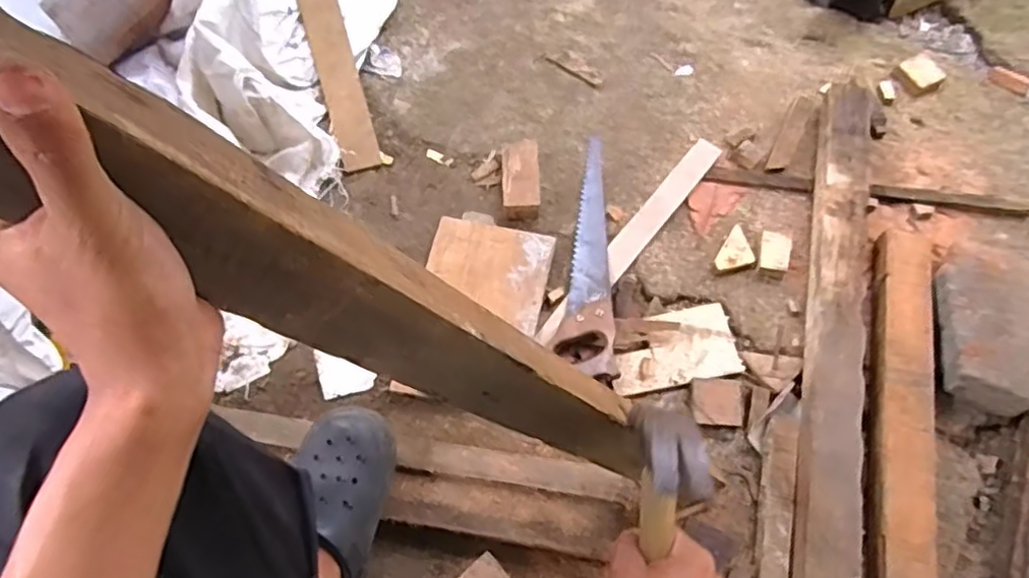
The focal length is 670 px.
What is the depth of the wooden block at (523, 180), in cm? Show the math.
Endpoints: (519, 141), (521, 221)
True span ≈ 12.0 cm
Span in pixels = √((521 - 519)² + (221 - 141)²) = 80 px
Depth = focal length · true span / span in pixels = 670 · 12.0 / 80 = 100.5 cm
